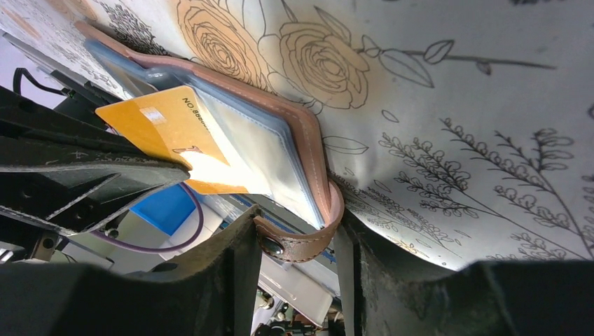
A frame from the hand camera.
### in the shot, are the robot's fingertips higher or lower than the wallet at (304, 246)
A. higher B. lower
A

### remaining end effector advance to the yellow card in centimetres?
2.7 centimetres.

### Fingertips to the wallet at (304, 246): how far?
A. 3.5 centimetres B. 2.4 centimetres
A

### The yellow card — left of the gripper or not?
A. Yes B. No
A

